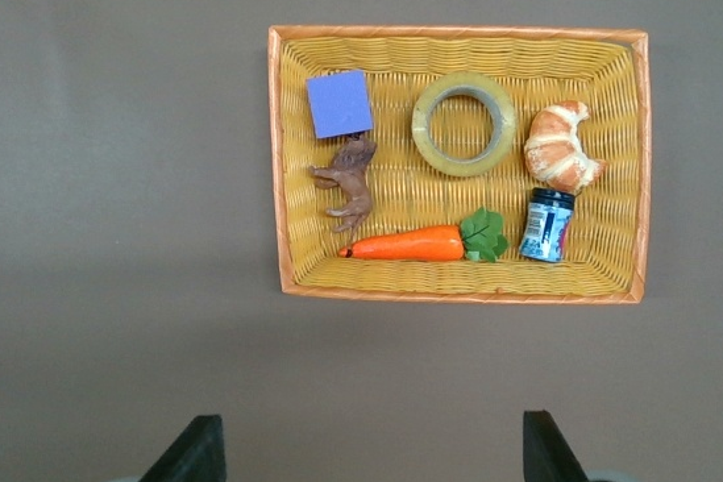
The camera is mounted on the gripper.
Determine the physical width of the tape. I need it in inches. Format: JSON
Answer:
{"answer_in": 4.3}
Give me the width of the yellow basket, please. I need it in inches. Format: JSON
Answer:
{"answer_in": 15.5}
